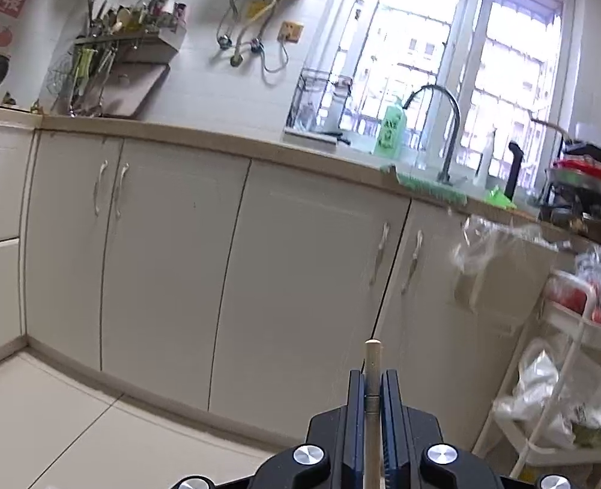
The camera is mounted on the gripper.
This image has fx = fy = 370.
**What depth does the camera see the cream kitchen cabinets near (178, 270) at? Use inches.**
34.9 in or so.

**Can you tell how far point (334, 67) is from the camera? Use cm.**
It's about 140.3 cm away.

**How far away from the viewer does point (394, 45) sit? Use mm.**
I'd say 1388 mm.

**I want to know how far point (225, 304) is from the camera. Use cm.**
87.8 cm.

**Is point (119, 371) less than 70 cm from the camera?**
nope

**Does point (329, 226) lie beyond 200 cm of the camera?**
nope

